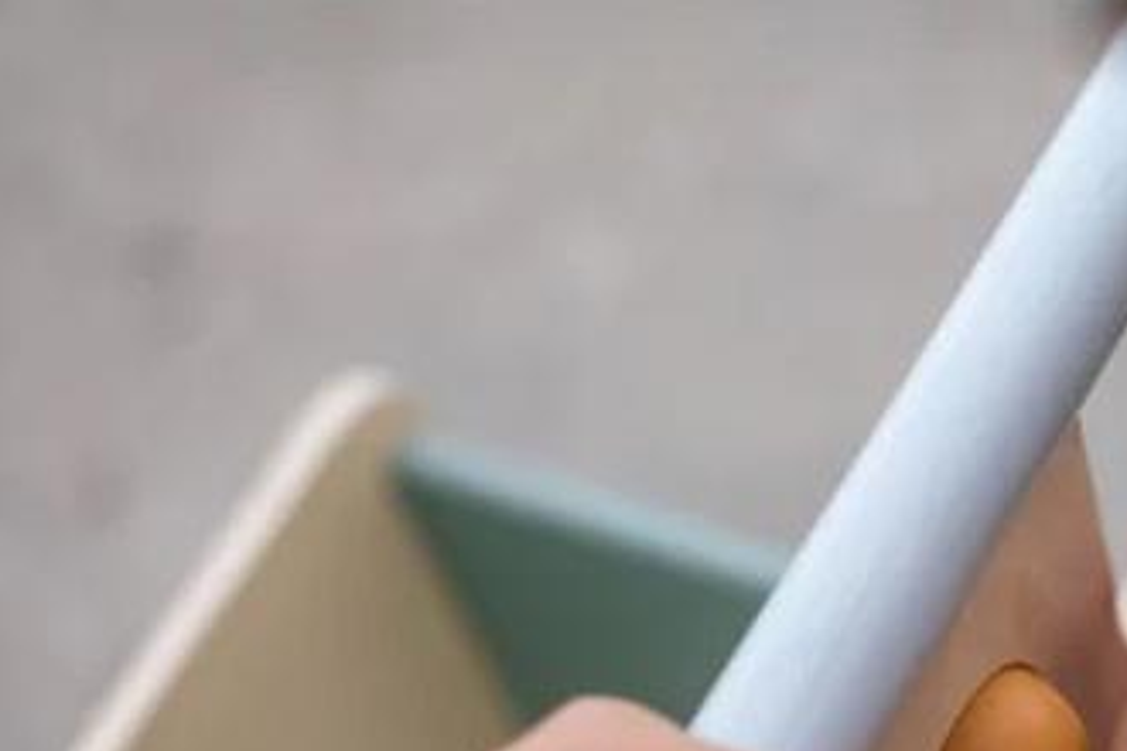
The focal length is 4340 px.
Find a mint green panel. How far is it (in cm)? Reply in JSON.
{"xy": [585, 582], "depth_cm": 97.2}
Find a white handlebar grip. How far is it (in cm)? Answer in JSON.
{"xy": [903, 544], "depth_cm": 64.6}
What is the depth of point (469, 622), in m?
1.014
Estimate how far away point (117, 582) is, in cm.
125.6
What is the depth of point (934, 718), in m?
0.696
